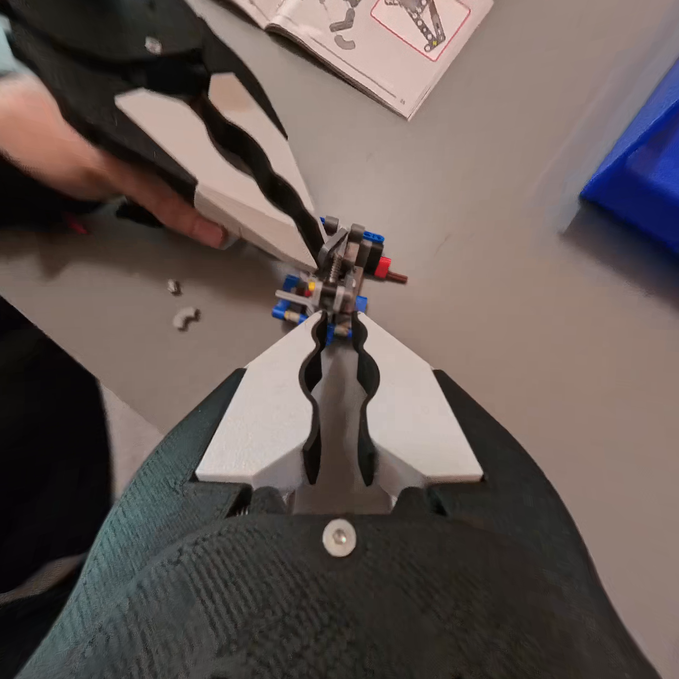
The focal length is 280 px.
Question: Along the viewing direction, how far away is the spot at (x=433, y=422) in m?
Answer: around 0.076 metres

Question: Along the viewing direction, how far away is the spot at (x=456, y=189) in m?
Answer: around 0.203 metres

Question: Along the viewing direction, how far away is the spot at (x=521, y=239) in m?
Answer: around 0.198 metres

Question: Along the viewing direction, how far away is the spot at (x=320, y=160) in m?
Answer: around 0.212 metres

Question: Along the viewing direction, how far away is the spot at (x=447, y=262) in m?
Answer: around 0.201 metres

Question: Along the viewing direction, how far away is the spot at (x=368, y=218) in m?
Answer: around 0.207 metres

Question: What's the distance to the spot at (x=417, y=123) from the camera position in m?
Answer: around 0.207 metres

